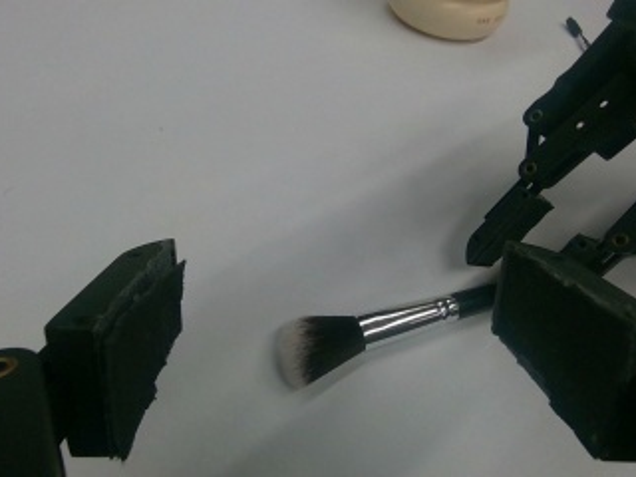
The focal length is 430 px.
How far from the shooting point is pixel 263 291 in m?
0.192

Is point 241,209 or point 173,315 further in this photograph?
point 241,209

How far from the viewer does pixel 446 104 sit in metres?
0.307

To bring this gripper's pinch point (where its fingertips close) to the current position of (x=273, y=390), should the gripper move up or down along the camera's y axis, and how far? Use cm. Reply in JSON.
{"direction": "down", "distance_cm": 5.1}

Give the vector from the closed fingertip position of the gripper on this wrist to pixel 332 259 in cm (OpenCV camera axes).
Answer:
(0.2, 0.3, 9.5)

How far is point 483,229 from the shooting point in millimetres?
199

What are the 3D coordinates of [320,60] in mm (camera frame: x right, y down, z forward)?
(2, -131, 318)

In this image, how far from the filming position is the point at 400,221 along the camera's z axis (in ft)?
0.759

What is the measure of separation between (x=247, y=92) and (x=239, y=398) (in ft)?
0.642

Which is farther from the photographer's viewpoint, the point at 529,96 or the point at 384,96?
the point at 529,96

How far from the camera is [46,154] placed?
0.221 m

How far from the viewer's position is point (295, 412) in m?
0.163

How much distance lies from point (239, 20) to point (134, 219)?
8.26 inches

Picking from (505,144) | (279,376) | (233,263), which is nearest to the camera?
(279,376)

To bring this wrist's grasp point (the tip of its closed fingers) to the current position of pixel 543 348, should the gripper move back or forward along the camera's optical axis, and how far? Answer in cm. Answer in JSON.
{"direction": "back", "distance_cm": 2.9}

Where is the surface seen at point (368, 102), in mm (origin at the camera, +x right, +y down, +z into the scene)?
(34, -92, 294)

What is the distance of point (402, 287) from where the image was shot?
20.6 centimetres

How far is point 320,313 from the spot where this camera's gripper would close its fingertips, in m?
0.080

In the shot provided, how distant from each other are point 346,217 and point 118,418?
17.0cm

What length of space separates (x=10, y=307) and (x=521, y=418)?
21.1 centimetres

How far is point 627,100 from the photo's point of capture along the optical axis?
16.9 cm

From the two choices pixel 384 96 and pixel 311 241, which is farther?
pixel 384 96

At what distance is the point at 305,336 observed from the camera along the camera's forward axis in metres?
0.180

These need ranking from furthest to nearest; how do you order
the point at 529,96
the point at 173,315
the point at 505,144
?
the point at 529,96
the point at 505,144
the point at 173,315

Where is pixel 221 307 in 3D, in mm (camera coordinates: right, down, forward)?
(-42, 29, 184)

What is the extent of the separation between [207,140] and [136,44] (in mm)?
112

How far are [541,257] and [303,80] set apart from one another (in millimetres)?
244
